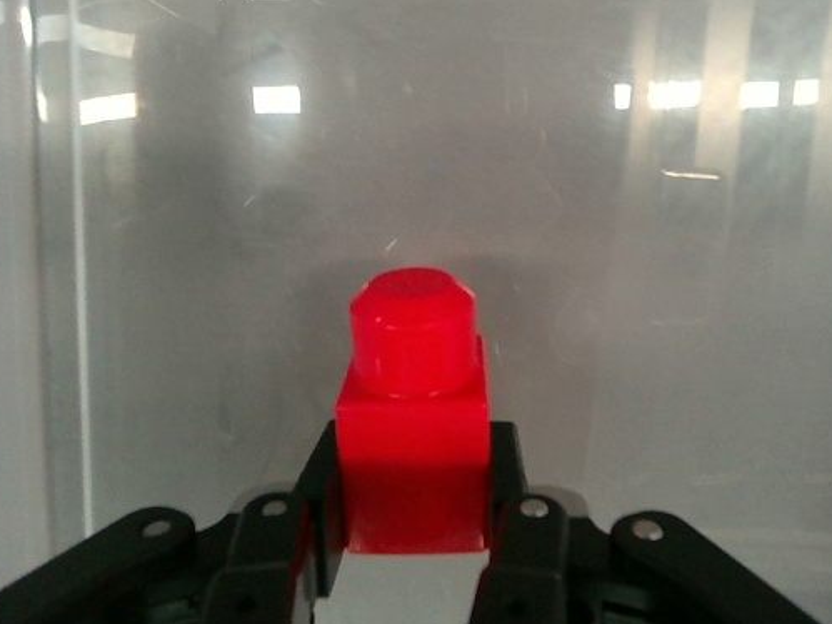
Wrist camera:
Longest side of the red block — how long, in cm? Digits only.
6.1
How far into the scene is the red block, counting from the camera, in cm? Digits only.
13.0
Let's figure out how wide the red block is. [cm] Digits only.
3.1
